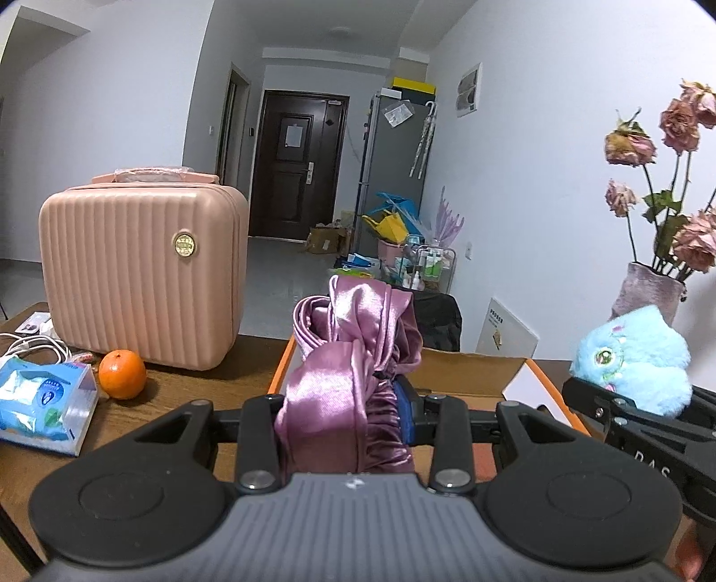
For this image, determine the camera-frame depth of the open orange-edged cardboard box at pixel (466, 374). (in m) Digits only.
0.440
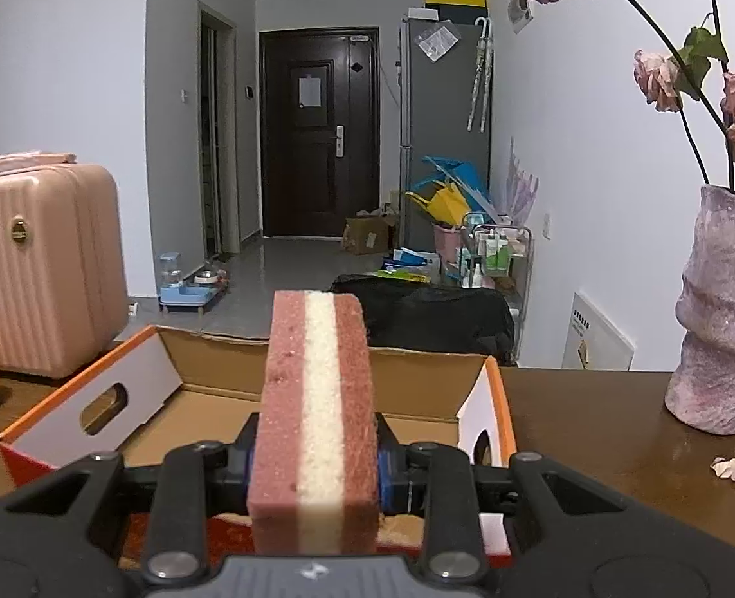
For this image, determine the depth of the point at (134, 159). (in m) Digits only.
2.492
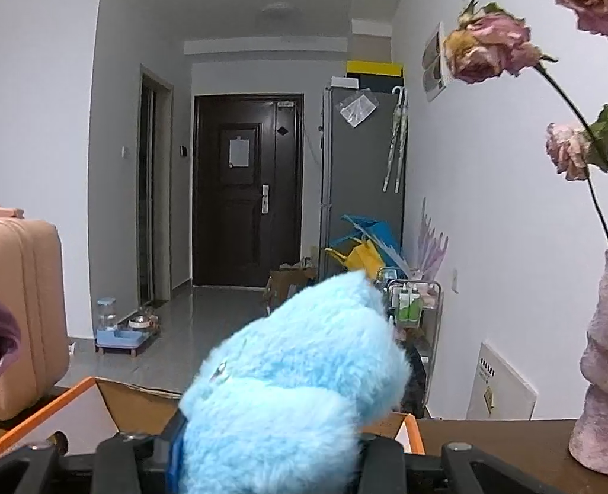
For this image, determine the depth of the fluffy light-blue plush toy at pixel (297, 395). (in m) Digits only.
0.095
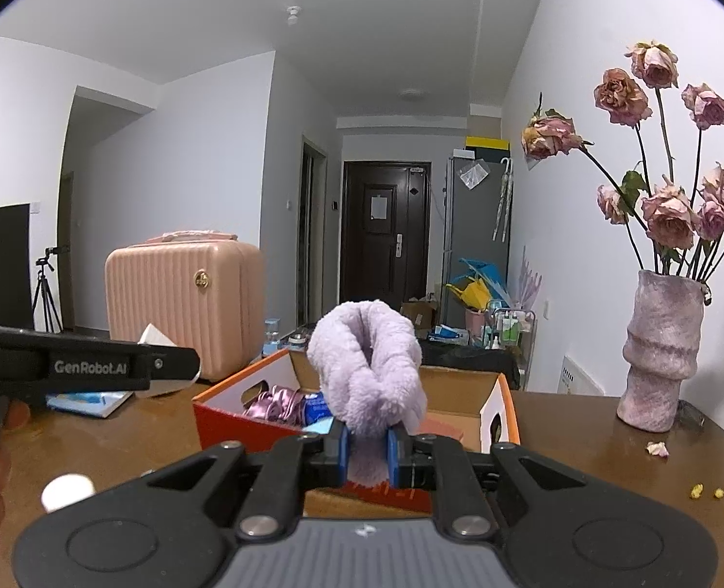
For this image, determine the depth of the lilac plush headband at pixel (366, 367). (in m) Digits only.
0.134
